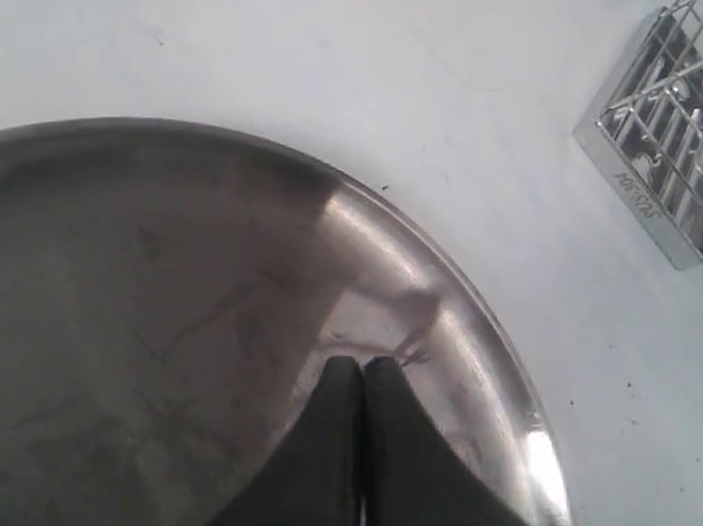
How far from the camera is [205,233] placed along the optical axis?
0.22m

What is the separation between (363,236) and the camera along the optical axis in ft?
0.81

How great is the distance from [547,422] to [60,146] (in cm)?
20.8

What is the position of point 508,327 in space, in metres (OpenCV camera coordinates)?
(0.067, 0.027, 0.284)

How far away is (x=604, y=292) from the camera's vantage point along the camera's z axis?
0.33 m

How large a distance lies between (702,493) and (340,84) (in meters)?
0.25

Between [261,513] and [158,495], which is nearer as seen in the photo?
[261,513]

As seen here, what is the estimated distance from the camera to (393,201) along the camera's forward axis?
0.27m

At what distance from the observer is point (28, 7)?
0.717 ft

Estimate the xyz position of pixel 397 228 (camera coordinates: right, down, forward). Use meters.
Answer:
(0.018, -0.013, 0.253)

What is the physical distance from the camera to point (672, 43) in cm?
44.6

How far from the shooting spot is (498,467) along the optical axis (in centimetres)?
24.8

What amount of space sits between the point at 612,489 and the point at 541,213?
12.7cm

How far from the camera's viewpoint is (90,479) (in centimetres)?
18.2

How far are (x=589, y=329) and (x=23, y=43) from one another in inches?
10.33

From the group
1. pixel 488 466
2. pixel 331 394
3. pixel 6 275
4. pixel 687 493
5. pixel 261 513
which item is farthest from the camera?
pixel 687 493

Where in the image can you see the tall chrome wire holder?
(636, 193)

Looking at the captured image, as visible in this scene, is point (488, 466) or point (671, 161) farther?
point (671, 161)
